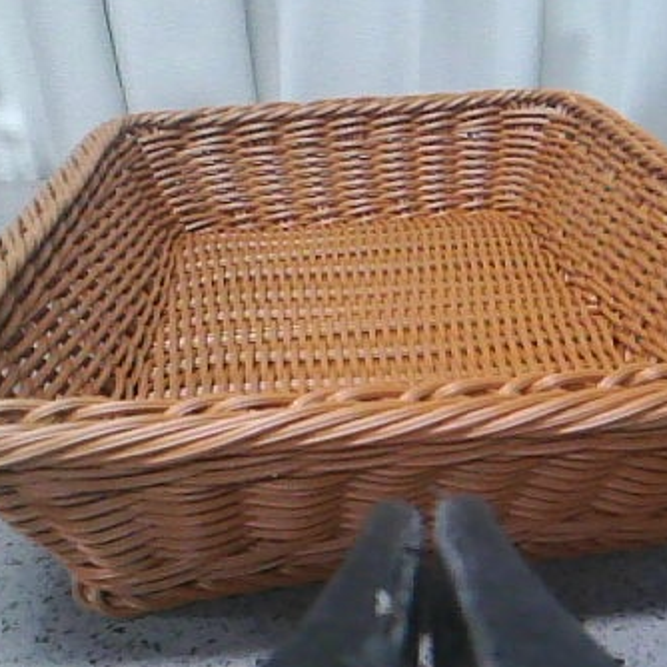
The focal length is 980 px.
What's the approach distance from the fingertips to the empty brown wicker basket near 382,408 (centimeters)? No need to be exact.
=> roughly 8 cm
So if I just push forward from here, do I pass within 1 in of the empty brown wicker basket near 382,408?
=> yes
